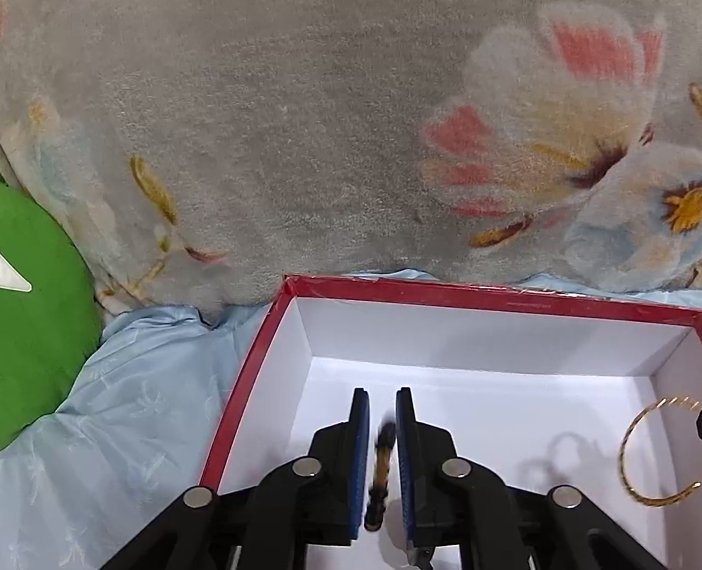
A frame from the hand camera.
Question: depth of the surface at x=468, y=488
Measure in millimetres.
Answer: 62

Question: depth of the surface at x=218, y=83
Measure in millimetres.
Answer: 200

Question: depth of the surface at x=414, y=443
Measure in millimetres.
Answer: 82

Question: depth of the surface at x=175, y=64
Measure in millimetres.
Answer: 187

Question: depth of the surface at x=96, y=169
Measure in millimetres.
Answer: 246

